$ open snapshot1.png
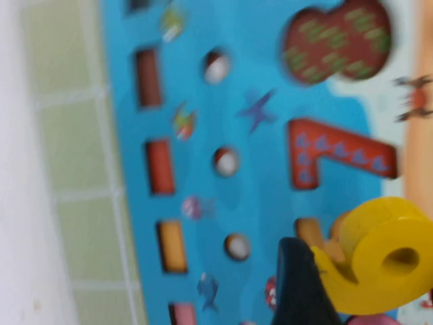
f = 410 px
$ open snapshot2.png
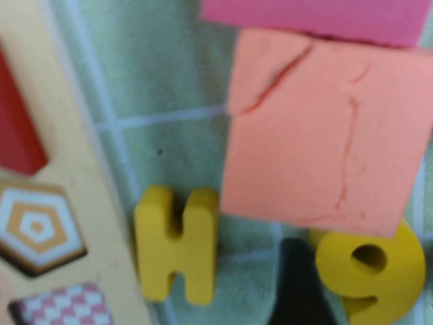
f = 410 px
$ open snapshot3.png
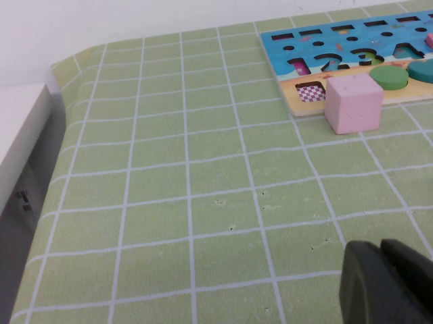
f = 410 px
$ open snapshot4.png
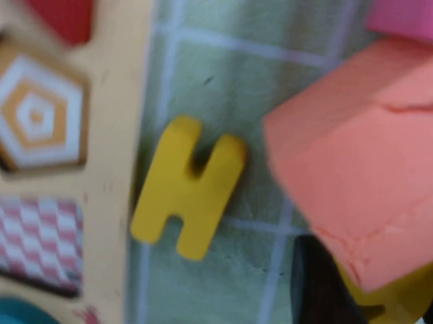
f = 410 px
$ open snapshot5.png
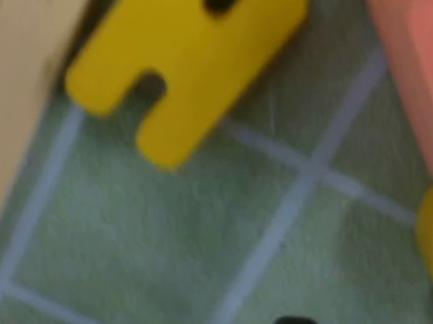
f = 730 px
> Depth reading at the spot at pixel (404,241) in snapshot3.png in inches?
10.2 inches
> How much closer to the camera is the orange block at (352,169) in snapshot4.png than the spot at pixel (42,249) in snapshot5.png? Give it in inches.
2.2 inches
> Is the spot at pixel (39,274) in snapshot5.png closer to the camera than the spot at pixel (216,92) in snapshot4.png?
no
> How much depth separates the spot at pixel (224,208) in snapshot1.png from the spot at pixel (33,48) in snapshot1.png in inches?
1.7 inches
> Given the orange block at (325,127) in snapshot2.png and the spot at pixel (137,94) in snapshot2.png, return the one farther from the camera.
the spot at pixel (137,94) in snapshot2.png
